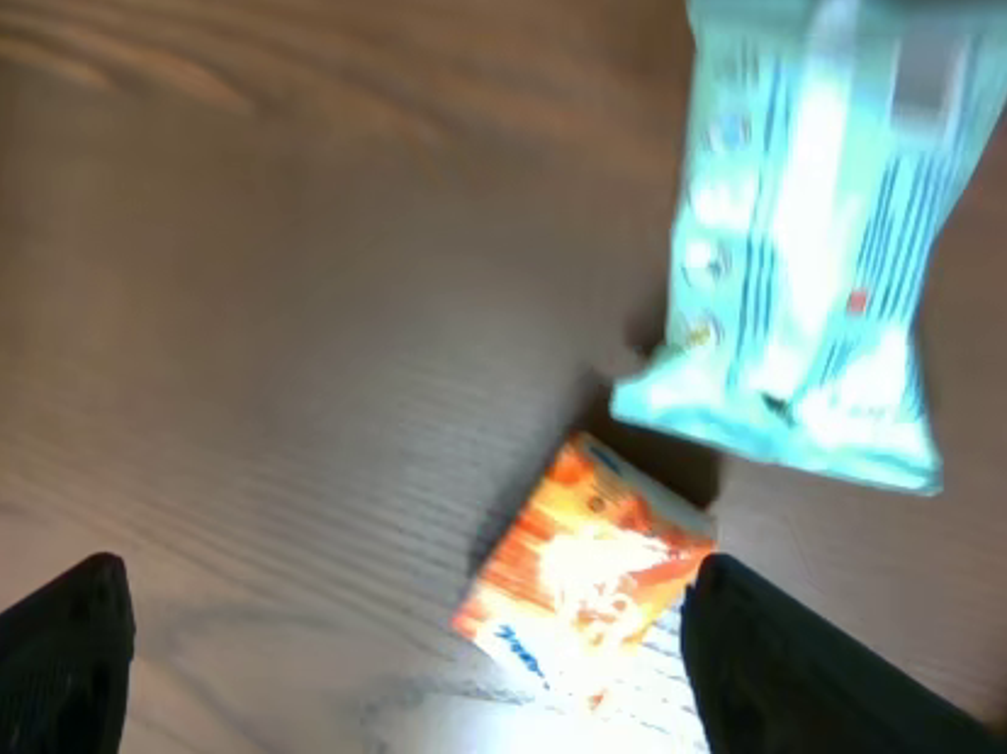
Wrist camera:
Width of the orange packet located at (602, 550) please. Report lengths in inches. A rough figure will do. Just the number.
2

